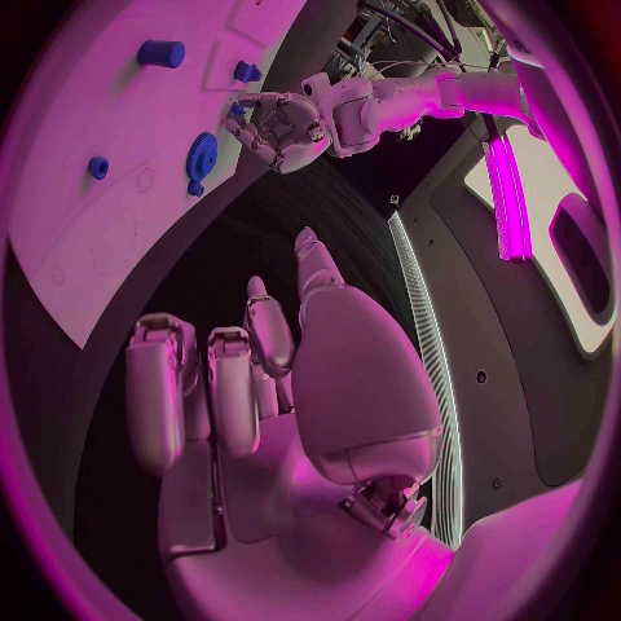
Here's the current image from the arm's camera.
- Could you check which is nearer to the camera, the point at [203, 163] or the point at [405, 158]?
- The point at [203, 163]
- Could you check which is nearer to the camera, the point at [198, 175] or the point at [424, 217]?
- The point at [198, 175]
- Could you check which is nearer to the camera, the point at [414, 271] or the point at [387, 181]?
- The point at [414, 271]
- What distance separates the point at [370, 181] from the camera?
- 2.54 m
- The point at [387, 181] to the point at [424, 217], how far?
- 0.87 m
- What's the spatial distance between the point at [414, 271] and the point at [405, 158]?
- 1.81 m
